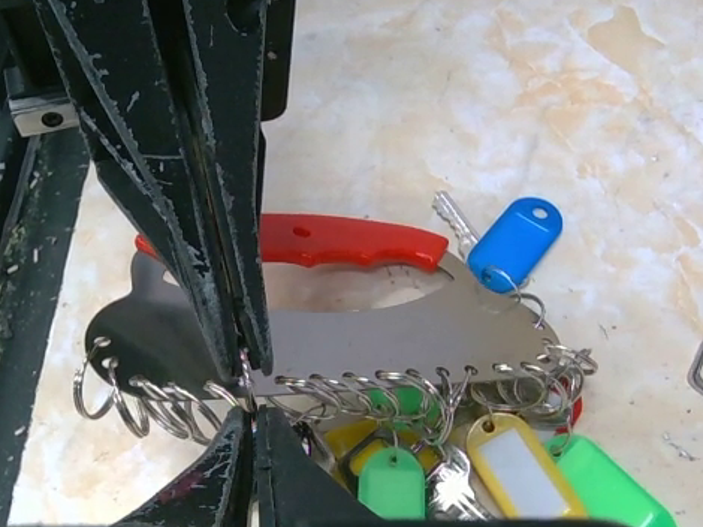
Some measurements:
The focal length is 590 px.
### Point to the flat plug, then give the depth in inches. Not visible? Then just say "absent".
absent

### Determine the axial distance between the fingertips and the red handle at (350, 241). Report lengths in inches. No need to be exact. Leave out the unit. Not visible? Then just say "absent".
3

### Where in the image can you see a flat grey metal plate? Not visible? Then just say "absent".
(395, 336)

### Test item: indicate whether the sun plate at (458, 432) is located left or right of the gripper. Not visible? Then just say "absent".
absent

